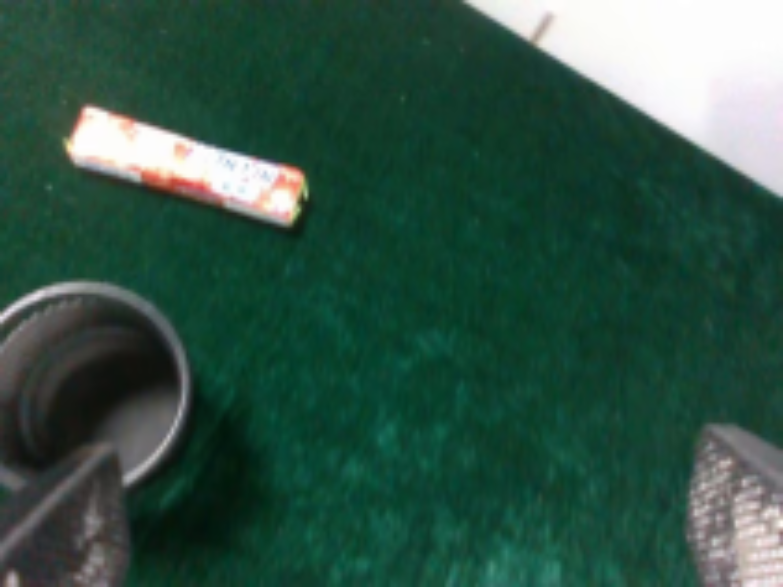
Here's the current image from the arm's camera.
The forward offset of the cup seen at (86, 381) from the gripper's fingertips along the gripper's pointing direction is 251 millimetres.
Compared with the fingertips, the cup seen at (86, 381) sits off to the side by 156 millimetres left.
